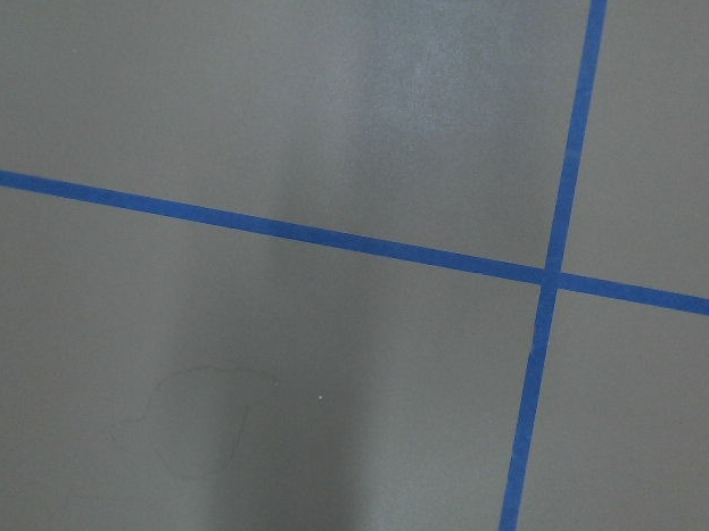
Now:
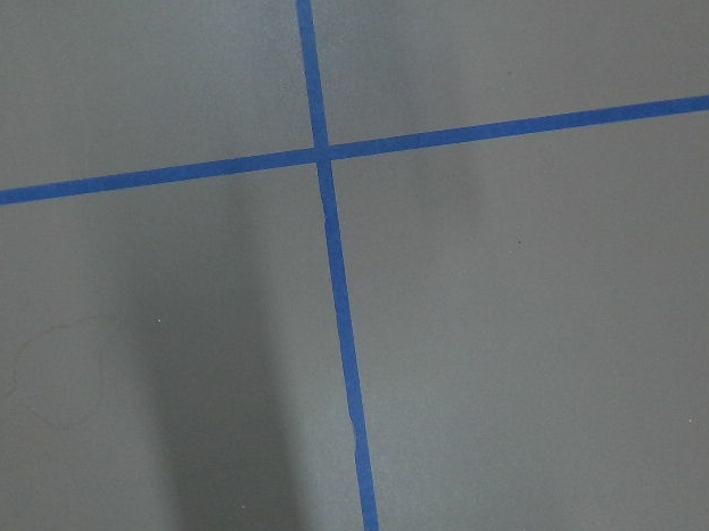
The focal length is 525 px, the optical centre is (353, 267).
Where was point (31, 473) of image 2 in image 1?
[130, 514]
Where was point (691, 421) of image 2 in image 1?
out of view
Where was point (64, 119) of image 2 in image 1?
[291, 157]
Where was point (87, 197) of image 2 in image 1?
[288, 243]
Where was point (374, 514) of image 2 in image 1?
out of view
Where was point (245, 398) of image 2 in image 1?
[382, 513]
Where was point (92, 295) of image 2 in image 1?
[259, 347]
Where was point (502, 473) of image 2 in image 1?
out of view
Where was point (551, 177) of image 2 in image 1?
out of view
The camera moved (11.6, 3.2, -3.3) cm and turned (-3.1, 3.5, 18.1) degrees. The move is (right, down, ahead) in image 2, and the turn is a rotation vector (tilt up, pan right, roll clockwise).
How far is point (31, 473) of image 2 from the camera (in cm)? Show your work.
In image 1: (130, 514)
Lens distortion: small
Without the rotation = (130, 514) rotated by (3.1, -3.5, -18.1) degrees = (182, 547)
Shift in x = 182 - 31 = 151 px
Pixels from centre = 182 - 353 = -171 px
Depth = (focal length * move right - pixels from centre * move ahead) / shift = (525 * 11.6 - (-171) * (-3.3)) / 151 = (6090 - 564.3) / 151 = 5525.7 / 151 = 36.6 cm
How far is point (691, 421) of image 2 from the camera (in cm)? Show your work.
In image 1: out of view, so can't triangulate
Depth ≈ 36.4 cm
